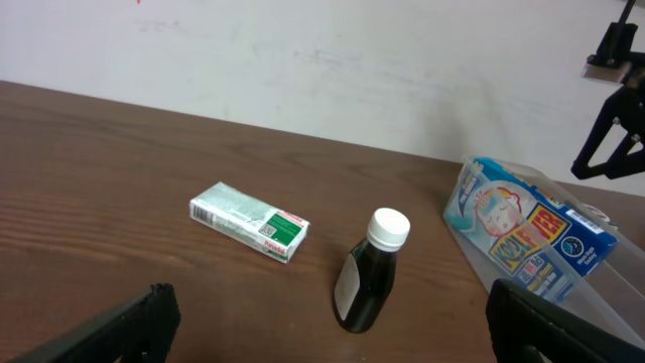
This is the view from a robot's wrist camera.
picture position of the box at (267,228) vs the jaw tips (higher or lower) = higher
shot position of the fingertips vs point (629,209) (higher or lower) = lower
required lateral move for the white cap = right
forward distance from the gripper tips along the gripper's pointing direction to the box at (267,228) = 20.9 centimeters
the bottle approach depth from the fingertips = 13.0 centimeters
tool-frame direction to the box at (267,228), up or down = down
